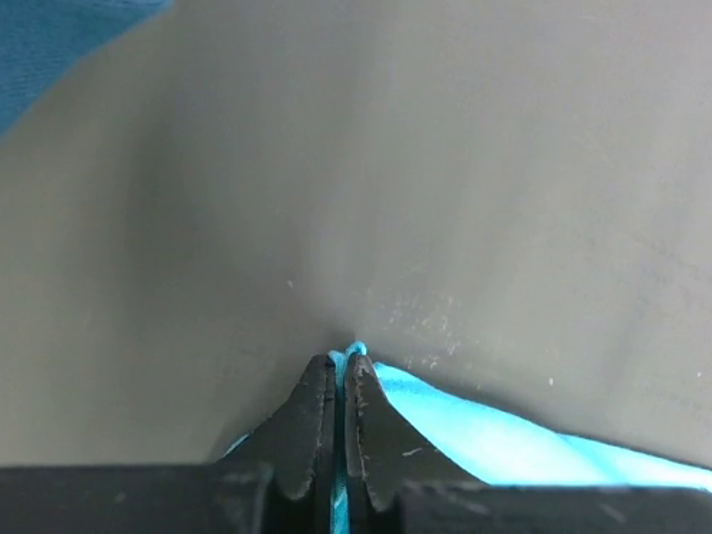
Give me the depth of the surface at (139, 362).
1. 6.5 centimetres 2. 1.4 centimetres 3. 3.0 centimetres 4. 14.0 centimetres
4. 14.0 centimetres

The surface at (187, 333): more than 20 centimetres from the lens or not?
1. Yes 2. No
2. No

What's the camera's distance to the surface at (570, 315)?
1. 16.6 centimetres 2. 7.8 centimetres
1. 16.6 centimetres

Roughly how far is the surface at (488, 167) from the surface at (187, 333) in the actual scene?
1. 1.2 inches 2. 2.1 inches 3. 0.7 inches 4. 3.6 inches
4. 3.6 inches

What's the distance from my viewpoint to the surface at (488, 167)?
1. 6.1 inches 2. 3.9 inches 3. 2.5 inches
1. 6.1 inches

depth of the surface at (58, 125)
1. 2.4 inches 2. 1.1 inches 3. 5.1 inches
3. 5.1 inches

